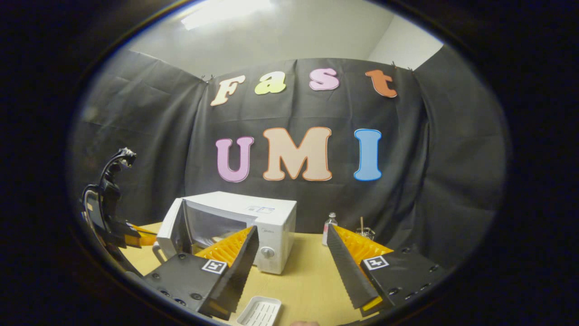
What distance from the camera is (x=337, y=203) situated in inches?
25.96

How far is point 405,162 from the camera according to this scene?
0.59 meters

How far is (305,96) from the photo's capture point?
747mm

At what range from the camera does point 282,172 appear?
28.40 inches

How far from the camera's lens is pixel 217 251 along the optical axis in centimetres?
8.5

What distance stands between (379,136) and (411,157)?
240 mm

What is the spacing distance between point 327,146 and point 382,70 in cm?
81.1

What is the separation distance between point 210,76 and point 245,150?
114.8cm

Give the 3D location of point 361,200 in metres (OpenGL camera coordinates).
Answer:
(0.351, -0.195, -0.640)

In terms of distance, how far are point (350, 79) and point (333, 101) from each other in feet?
0.82

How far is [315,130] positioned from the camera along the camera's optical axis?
704 mm

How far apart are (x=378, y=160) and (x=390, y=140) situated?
0.483ft

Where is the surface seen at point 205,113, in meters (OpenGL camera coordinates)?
(-0.673, 0.466, -0.918)

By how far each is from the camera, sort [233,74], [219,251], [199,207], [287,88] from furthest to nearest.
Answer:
[233,74] → [287,88] → [199,207] → [219,251]

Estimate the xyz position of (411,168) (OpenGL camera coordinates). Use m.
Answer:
(0.661, -0.015, -0.586)

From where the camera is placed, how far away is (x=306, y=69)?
30.47 inches

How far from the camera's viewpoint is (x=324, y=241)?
0.56 m

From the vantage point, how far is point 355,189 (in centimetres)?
64.9

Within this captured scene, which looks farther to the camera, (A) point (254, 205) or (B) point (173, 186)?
(B) point (173, 186)

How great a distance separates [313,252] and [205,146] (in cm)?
96.1

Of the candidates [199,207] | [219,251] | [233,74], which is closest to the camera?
[219,251]

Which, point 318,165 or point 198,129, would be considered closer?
point 318,165
